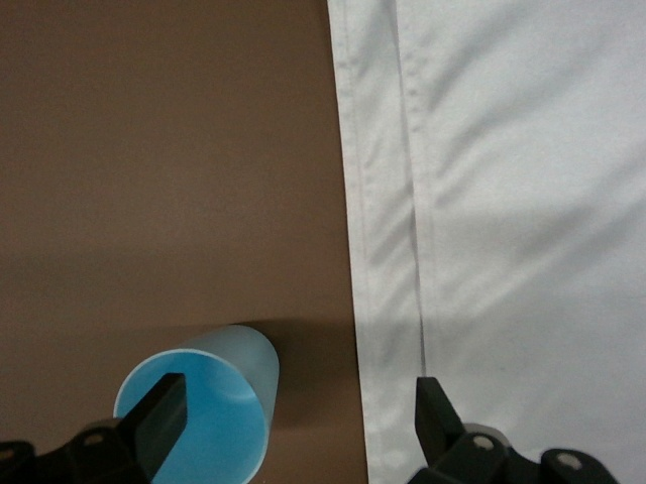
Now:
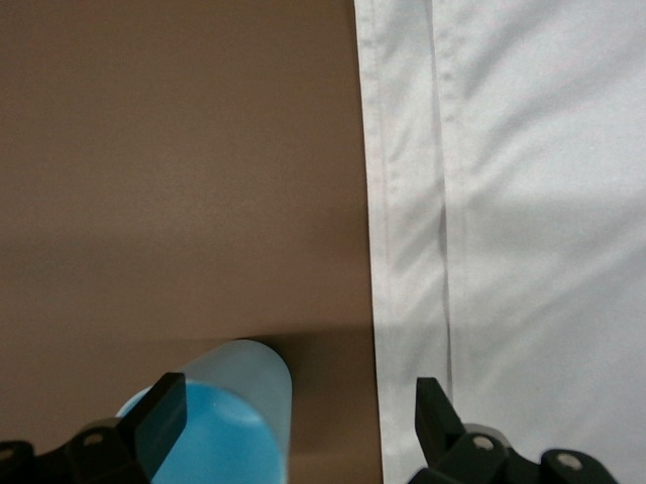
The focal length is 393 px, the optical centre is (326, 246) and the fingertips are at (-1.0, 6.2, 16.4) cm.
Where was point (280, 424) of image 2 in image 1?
[268, 400]
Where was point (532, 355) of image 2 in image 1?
[497, 339]
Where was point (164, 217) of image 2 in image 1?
[166, 221]
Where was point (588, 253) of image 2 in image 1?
[543, 246]
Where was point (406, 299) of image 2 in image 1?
[382, 290]
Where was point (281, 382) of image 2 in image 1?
[269, 362]
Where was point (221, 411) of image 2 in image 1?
[215, 390]
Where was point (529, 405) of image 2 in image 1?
[495, 384]
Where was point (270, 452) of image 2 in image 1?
[260, 426]
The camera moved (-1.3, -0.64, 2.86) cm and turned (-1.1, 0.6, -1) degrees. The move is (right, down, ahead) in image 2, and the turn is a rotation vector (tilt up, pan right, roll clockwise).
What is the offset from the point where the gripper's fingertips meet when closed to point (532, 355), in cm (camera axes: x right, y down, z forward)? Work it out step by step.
Match in image 1: (497, 339)
Lens distortion: small
Corrected for the turn = (497, 339) rotated by (1.1, -0.6, 1) degrees = (490, 334)
Shift in x = 490 - 532 = -42 px
Pixels from centre = 490 - 326 = 164 px
Depth = (focal length * move right - pixels from centre * move ahead) / shift = (393 * (-1.3) - 164 * 2.86) / (-42) = (-510.9 - 469.04) / (-42) = -979.94 / (-42) = 23.3 cm
Right of the camera ≈ 12.4 cm
Down from the camera ≈ 6.6 cm
From the fingertips = (right, down, depth) - fingertips = (12.4, 6.6, 23.3) - (-1.0, 6.2, 16.4) = (13.4, 0.4, 6.9) cm
Is that point where the fingertips would close? no
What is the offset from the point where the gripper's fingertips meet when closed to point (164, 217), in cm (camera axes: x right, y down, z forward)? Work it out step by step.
Match in image 1: (166, 221)
Lens distortion: small
Corrected for the turn = (166, 221) rotated by (1.1, -0.6, 1) degrees = (161, 210)
Shift in y = 210 - 217 = -7 px, too small to triangulate
Depth by eye ≈ 23.3 cm
Right of the camera = (x - centre x) * depth / focal length = (164 - 326) * 23.3 / 393 = -9.6 cm
Down from the camera = (y - centre y) * depth / focal length = (217 - 246) * 23.3 / 393 = -1.7 cm
From the fingertips = (right, down, depth) - fingertips = (-9.6, -1.7, 23.3) - (-1.0, 6.2, 16.4) = (-8.6, -7.9, 6.9) cm
Is that point where the fingertips would close? no
